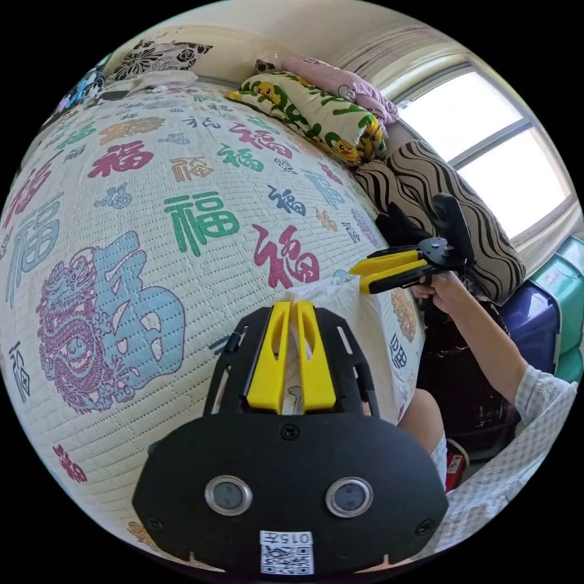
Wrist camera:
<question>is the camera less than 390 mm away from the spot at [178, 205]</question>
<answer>yep</answer>
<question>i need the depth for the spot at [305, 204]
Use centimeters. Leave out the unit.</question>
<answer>31.9</answer>
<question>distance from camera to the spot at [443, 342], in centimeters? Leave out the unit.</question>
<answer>54.4</answer>
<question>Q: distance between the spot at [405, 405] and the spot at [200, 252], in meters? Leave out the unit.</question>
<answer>0.477</answer>
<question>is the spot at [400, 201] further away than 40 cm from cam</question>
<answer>yep</answer>
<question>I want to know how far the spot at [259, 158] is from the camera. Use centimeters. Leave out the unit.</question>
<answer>29.9</answer>
